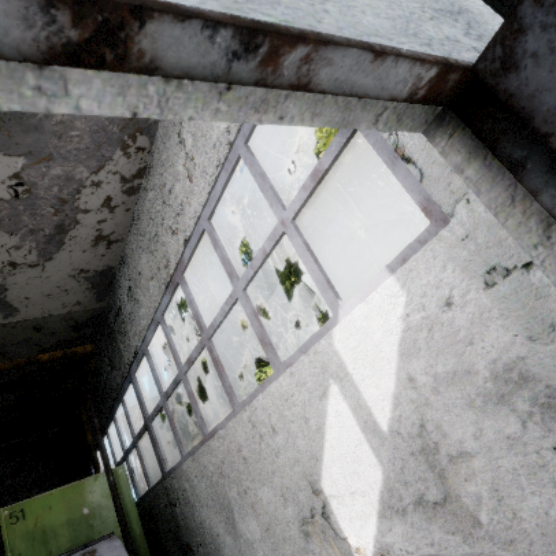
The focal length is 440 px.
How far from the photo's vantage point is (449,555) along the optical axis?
3.57 metres

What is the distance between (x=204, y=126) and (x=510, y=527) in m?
5.05

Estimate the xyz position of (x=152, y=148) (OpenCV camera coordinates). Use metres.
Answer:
(-2.06, -2.10, 6.97)

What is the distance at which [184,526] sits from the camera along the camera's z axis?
8133 millimetres

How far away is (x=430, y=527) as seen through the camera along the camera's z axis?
368 centimetres

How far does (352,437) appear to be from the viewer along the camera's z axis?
4.24 meters

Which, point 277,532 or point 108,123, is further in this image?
point 108,123

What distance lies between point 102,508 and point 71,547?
68 cm

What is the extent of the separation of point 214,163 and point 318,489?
4.00 m

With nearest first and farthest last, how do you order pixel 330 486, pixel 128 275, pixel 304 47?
pixel 304 47
pixel 330 486
pixel 128 275

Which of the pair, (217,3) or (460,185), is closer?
(217,3)

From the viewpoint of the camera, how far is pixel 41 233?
24.1ft

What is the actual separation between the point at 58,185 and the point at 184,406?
21.5 m

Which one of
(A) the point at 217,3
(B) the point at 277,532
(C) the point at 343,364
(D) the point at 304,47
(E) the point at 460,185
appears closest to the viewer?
(A) the point at 217,3

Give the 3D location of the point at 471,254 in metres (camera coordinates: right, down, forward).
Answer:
(1.27, -0.16, 3.12)

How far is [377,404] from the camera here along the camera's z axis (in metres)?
3.94

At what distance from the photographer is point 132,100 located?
0.73 metres

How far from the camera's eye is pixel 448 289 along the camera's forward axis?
10.8 feet

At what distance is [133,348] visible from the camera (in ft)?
30.0

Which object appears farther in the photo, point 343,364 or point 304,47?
point 343,364

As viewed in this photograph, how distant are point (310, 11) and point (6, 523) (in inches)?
321

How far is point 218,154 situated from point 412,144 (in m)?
2.76

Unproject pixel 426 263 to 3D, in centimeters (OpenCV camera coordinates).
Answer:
(107, -10, 339)
